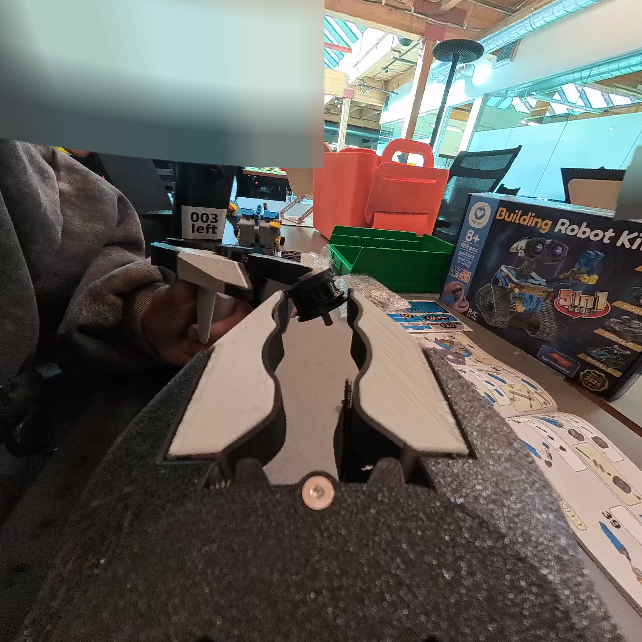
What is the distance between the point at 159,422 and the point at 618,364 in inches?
20.28

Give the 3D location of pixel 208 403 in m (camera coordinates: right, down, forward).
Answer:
(-0.031, 0.023, 0.074)

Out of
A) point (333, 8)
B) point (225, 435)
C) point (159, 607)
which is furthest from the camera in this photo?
point (333, 8)

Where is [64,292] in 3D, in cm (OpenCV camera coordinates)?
(-27.9, -3.1, 29.3)

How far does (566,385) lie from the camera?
0.393 metres

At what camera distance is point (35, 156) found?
10.40 inches

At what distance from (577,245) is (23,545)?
60.9 centimetres

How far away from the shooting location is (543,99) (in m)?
4.071

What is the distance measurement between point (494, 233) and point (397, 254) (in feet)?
0.562

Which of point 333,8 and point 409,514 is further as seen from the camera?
point 333,8

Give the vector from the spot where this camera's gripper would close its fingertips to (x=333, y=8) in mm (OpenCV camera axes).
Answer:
(183, -4522, 3763)

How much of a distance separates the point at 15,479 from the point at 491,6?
647.2cm

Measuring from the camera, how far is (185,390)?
3.06 inches

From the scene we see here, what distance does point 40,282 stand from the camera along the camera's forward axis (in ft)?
0.900

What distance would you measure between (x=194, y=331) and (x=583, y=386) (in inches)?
20.61

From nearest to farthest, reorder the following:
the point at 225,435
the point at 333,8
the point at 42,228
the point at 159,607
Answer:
the point at 159,607
the point at 225,435
the point at 42,228
the point at 333,8

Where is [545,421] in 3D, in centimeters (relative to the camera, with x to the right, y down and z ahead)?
(25.4, 11.3, 30.5)

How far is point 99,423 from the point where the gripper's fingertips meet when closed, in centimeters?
22.2

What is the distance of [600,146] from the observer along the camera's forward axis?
3284mm

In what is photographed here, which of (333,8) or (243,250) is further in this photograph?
(333,8)

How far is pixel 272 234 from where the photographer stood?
44.0 centimetres

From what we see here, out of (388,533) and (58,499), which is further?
(58,499)

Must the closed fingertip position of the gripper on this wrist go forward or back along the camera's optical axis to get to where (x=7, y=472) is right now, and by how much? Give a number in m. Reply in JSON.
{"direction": "forward", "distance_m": 0.056}

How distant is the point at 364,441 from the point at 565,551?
0.134 feet

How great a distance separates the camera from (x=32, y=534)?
159mm

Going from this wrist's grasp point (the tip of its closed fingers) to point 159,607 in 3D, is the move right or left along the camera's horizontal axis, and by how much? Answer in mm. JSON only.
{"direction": "left", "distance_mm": 23}

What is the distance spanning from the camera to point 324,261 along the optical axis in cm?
66.4
